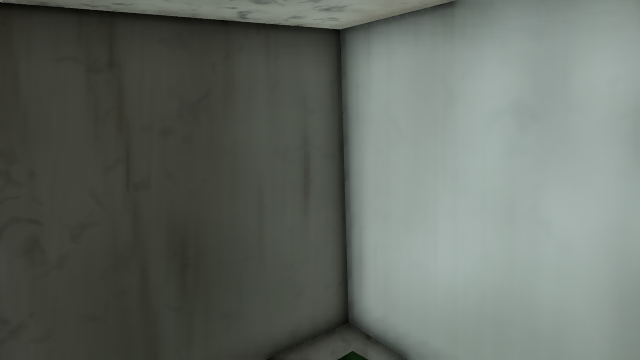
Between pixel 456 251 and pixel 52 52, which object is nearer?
pixel 52 52

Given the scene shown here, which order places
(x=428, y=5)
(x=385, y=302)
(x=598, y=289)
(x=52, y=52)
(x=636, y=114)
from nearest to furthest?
(x=636, y=114)
(x=598, y=289)
(x=52, y=52)
(x=428, y=5)
(x=385, y=302)

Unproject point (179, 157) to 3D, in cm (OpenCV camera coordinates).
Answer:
(-13.5, -2.2, 39.7)

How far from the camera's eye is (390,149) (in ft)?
1.479

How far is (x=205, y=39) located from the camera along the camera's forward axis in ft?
1.300

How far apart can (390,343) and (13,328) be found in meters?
0.380

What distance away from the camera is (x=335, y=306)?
54.3cm

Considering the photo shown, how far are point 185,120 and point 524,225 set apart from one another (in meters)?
0.317

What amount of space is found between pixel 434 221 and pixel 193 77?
0.903 ft

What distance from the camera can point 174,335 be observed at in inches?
16.44

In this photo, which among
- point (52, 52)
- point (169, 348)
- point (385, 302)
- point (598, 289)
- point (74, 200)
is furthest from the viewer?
point (385, 302)

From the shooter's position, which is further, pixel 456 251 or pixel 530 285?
pixel 456 251

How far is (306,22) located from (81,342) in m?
0.374

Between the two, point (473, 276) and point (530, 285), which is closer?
point (530, 285)

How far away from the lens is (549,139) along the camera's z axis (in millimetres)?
314

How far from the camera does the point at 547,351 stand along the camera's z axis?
340 millimetres

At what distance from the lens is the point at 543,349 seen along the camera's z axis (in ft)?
1.123

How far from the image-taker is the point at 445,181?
1.305 ft

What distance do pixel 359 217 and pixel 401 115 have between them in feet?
0.472

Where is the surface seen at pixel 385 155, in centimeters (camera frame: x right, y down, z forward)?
(7.3, -2.7, 45.8)

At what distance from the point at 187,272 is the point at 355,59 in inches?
11.66

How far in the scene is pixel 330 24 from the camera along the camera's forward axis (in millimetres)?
452

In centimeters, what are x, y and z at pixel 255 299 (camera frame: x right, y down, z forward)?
(-7.3, 13.6, 46.9)
